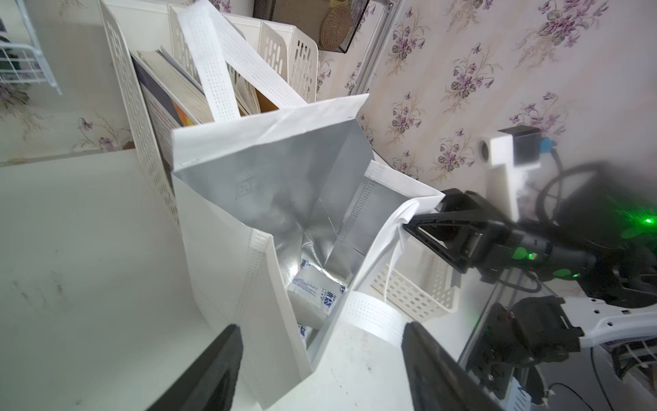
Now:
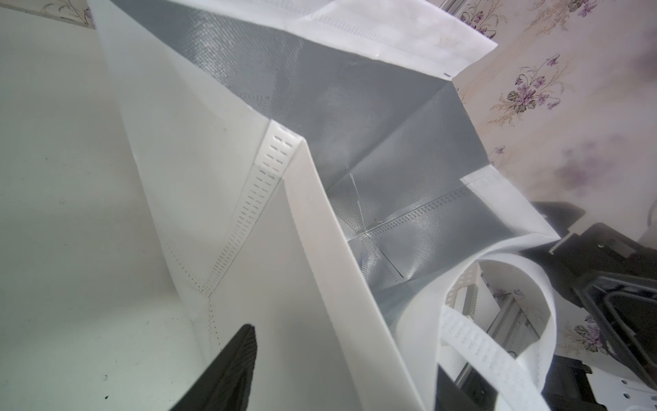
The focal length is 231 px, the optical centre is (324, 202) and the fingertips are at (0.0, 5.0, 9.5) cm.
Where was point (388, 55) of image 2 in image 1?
[311, 127]
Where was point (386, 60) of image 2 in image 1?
[310, 129]
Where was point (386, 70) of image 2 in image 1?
[314, 133]
